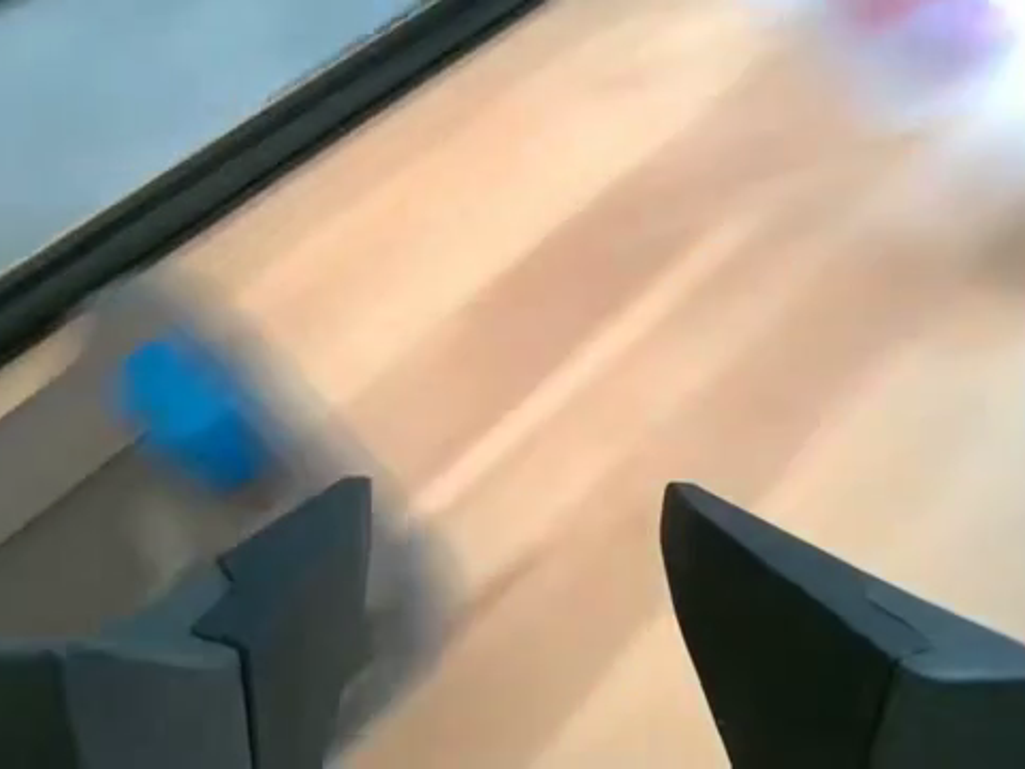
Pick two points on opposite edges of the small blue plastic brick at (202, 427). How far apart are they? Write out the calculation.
Physical span ~ 6.1 cm
Edges: (147, 343), (242, 487)
Span in pixels = sqrt((242 - 147)**2 + (487 - 343)**2) = 173 px
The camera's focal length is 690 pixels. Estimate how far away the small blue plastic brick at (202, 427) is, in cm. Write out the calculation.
Depth = focal length * physical span / span in pixels = 690 * 6.1 / 173 = 24.3 cm
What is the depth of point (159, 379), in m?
0.23
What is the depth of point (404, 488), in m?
0.26
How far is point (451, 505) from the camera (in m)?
0.26
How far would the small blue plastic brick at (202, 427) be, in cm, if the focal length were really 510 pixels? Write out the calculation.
Depth = focal length * physical span / span in pixels = 510 * 6.1 / 173 = 18.0 cm
